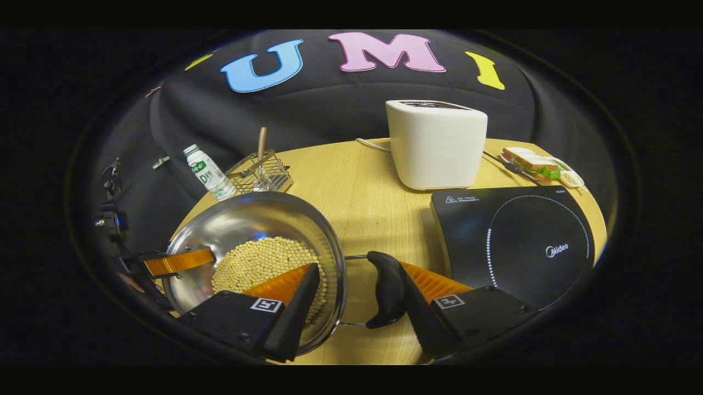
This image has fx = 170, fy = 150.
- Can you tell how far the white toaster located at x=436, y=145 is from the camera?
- 18.2cm.
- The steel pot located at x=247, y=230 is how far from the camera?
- 21.6cm.
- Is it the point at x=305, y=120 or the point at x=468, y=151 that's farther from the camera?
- The point at x=305, y=120.
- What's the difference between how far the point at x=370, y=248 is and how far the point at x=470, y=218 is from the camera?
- 5.5cm.
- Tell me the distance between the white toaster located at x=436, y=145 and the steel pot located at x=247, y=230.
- 30.6cm.
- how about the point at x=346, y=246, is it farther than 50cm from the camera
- No.
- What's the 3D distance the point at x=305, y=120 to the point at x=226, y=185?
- 41.8cm.
